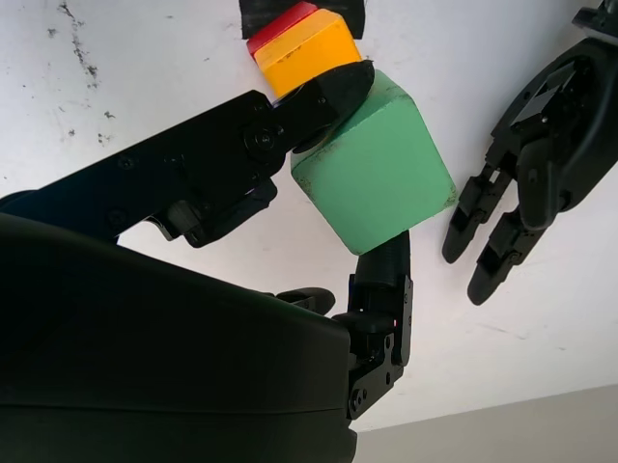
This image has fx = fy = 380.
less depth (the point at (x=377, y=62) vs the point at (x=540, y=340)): The point at (x=377, y=62).
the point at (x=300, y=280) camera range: 40 centimeters.
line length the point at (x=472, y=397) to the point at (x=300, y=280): 43 centimeters.
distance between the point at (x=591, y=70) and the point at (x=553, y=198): 8 centimeters.
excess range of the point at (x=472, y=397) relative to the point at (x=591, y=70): 40 centimeters.
